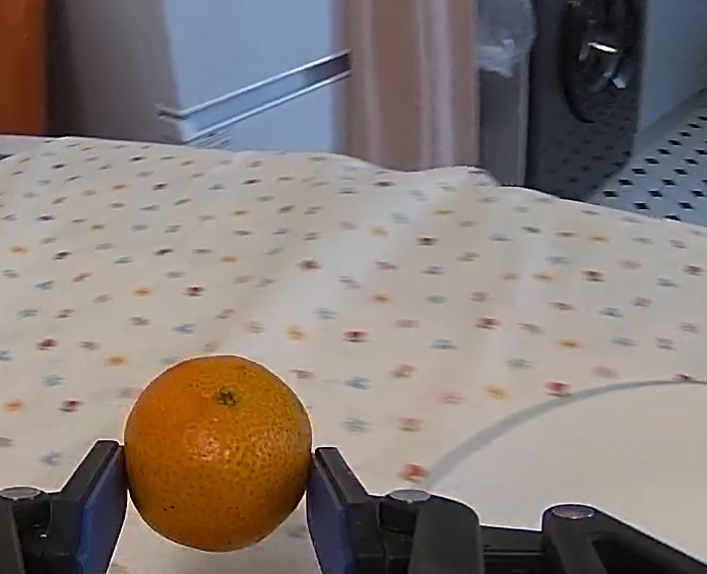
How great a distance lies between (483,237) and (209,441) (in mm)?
269

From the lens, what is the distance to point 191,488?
0.124 meters

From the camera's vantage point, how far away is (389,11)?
111.6cm

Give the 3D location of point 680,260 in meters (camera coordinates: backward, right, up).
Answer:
(-0.361, 0.167, 0.013)

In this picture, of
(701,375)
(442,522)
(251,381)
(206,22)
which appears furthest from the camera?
(206,22)

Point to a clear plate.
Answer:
(605,452)

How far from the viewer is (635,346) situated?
30.7 cm

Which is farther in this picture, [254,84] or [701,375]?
[254,84]

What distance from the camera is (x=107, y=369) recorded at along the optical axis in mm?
302

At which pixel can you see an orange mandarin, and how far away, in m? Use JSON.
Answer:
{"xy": [217, 468], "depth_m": 0.125}

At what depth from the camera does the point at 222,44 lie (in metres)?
0.961

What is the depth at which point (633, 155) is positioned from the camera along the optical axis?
2.108m

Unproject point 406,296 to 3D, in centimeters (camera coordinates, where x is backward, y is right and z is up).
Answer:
(-34.4, 2.4, -0.4)

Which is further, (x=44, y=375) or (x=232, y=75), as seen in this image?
(x=232, y=75)

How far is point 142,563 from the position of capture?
0.723 feet

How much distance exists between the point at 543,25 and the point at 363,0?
1.844 ft

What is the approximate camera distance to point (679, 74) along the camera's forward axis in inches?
85.98

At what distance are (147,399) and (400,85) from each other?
1.103 metres
